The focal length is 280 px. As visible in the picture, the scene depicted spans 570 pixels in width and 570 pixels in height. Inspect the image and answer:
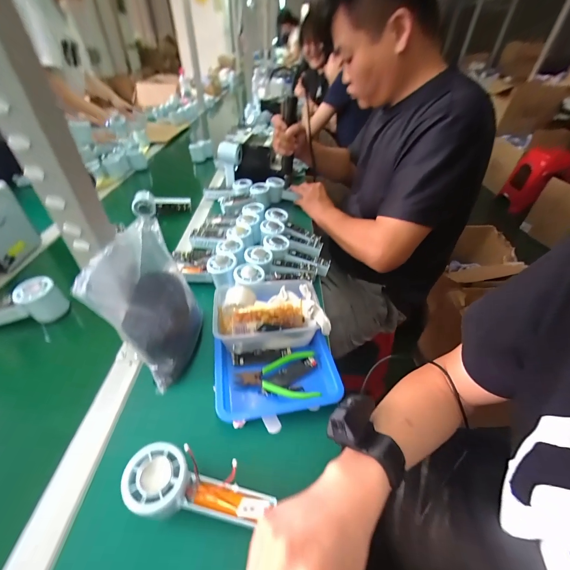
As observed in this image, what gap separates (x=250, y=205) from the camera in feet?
2.36

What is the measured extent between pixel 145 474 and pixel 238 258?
1.205 feet

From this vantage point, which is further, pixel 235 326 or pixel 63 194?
pixel 235 326

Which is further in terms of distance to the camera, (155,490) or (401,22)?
(401,22)

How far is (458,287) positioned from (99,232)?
3.792ft

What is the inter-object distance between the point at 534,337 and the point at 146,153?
145.5cm

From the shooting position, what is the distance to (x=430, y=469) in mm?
362

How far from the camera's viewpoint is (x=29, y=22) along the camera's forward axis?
3.269 ft

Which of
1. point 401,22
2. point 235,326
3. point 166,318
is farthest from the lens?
point 401,22

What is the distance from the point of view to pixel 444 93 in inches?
20.60

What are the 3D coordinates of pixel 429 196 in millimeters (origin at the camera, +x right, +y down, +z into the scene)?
(272, -168, 523)

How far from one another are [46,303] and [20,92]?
1.201 ft

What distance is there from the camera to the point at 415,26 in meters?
0.55

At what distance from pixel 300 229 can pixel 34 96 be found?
50.6cm

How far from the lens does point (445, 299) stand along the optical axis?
106.0 cm

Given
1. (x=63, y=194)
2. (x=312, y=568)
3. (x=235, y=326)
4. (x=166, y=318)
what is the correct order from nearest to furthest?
1. (x=312, y=568)
2. (x=63, y=194)
3. (x=166, y=318)
4. (x=235, y=326)

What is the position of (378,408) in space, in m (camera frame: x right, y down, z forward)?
(0.119, 0.157, 0.352)

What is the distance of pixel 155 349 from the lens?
372mm

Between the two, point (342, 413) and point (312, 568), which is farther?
point (342, 413)

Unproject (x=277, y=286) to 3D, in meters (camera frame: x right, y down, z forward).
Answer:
(-0.013, 0.003, 0.490)

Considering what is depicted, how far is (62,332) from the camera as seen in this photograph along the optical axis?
0.52 metres

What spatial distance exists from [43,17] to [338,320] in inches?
60.20

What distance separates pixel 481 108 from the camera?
0.53 meters
